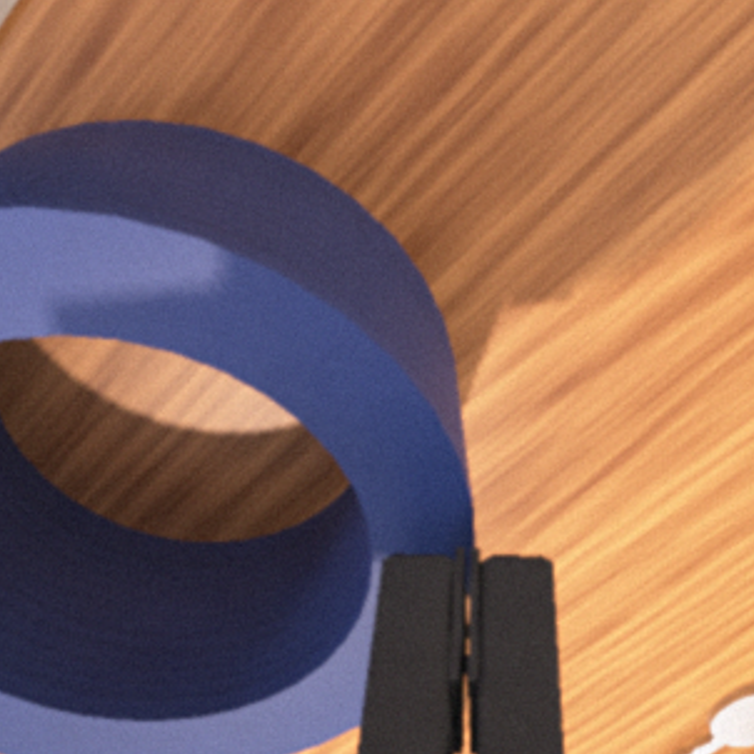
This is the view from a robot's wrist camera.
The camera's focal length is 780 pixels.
Question: Is the TCP nearer the roll of tape at pixel (76, 590) or the key at pixel (735, 725)?
Answer: the roll of tape

